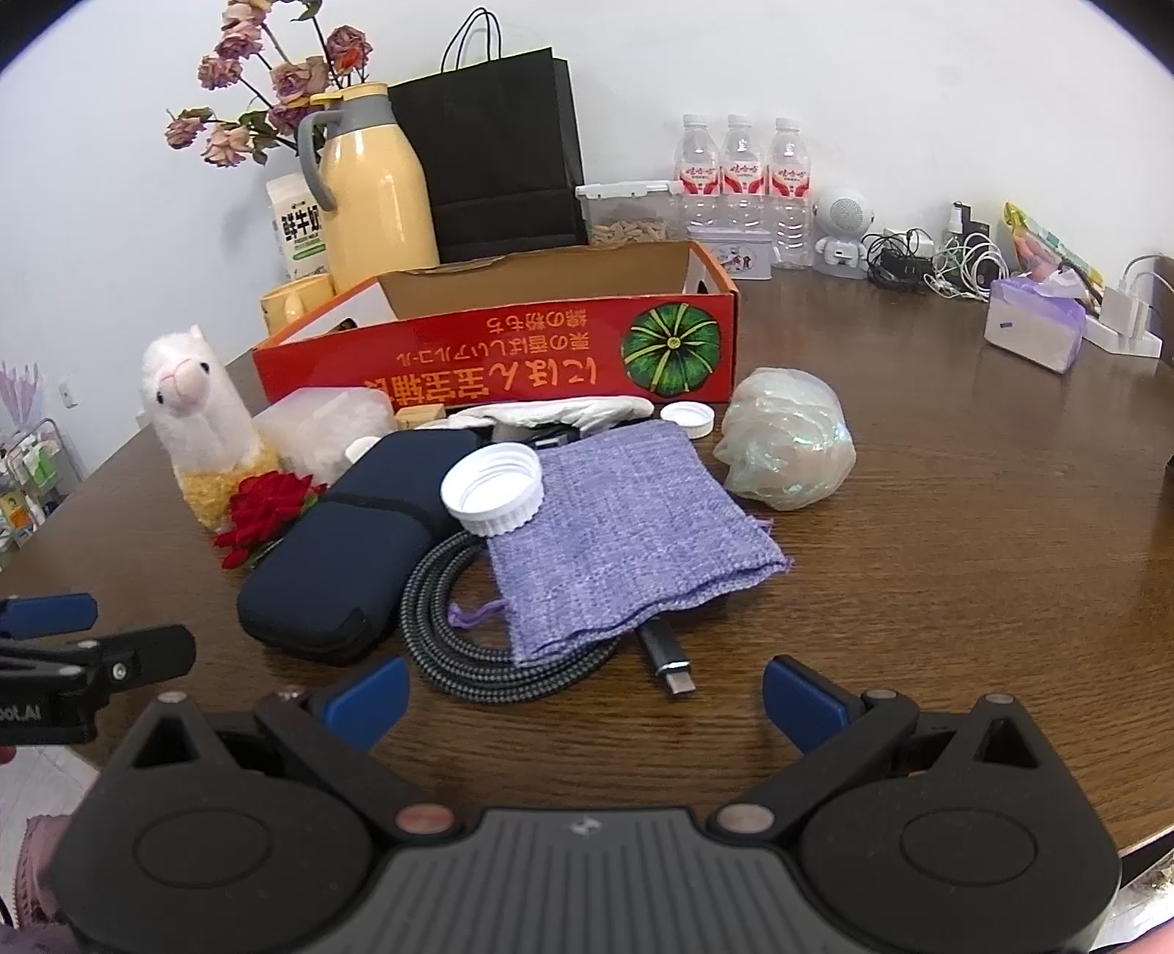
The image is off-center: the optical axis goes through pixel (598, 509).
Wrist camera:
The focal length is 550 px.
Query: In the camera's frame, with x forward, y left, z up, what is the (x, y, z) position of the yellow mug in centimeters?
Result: (53.2, 33.9, 27.3)
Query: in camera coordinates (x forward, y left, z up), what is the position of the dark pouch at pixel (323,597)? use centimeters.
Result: (18.7, 10.0, -2.5)
